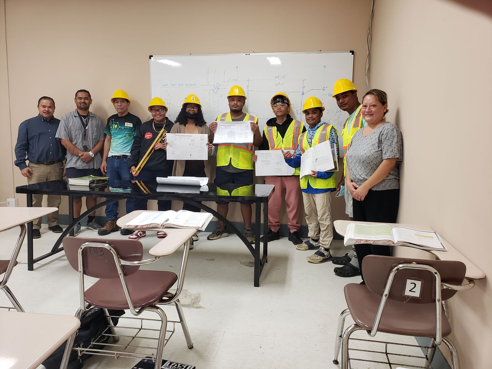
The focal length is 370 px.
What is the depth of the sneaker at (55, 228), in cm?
466.0
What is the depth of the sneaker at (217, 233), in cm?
443.3
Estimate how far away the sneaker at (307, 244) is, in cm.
400.5
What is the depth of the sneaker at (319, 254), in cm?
366.2
